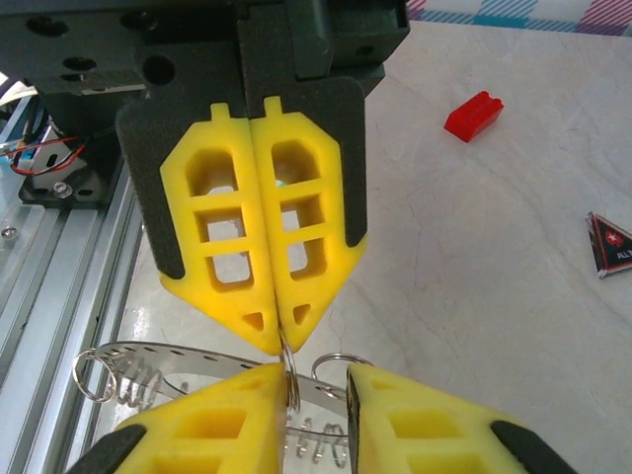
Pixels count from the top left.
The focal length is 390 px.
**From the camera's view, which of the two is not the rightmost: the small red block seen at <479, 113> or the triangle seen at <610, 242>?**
the small red block

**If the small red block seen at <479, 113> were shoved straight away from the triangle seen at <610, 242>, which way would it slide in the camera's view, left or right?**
left

